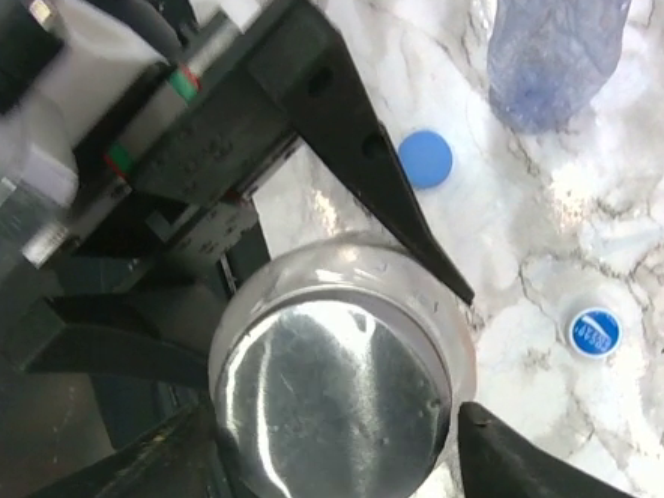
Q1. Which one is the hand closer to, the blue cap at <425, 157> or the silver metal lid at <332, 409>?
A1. silver metal lid

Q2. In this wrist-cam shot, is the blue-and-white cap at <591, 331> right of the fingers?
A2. Yes.

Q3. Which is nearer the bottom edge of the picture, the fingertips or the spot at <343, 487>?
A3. The spot at <343, 487>.

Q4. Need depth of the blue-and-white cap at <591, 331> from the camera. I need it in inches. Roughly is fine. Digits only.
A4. 13

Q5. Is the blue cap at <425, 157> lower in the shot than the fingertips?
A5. No.

